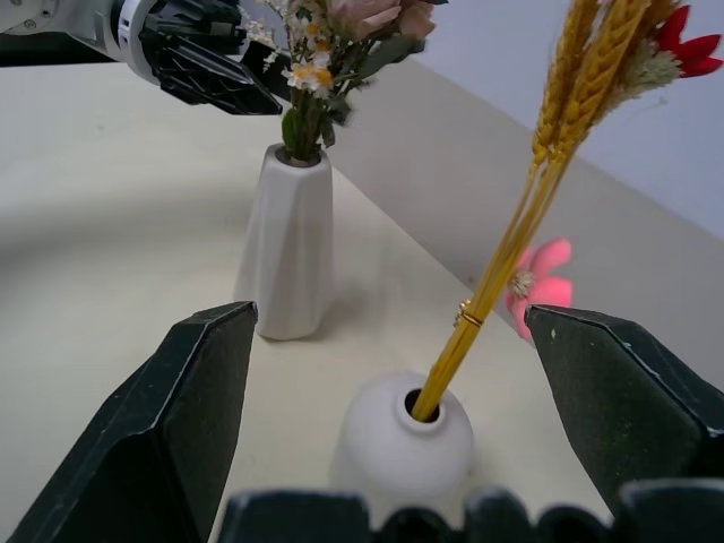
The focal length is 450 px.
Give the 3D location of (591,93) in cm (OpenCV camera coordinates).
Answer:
(8.2, -6.3, 15.6)

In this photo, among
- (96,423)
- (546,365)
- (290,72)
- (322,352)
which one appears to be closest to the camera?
(96,423)

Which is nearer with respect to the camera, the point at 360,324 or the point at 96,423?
the point at 96,423

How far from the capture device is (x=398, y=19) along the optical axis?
22.1 cm

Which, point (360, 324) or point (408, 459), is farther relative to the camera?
point (360, 324)

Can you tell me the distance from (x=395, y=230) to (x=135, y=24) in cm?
30.3

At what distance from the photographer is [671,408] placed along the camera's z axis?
0.199ft

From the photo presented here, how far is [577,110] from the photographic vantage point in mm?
160

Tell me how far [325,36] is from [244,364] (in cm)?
19.8

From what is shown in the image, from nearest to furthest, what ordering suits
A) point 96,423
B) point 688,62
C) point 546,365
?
point 96,423
point 546,365
point 688,62

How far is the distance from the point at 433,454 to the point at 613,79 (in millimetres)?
176

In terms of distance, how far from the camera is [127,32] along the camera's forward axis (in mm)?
273

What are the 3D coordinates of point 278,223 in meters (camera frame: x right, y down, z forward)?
(-0.051, -0.031, 0.285)

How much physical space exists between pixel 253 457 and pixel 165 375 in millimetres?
245

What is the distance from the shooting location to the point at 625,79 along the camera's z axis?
0.16 metres

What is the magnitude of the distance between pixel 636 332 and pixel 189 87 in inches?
11.47

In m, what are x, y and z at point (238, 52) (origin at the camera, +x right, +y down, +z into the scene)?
(-0.078, -0.142, 0.286)

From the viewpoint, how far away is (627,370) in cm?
6.9

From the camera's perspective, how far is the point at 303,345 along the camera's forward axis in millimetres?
355

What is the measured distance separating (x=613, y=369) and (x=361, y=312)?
12.77 inches

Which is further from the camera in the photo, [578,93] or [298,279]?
[298,279]

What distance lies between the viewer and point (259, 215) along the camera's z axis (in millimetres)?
290

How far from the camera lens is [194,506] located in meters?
0.06
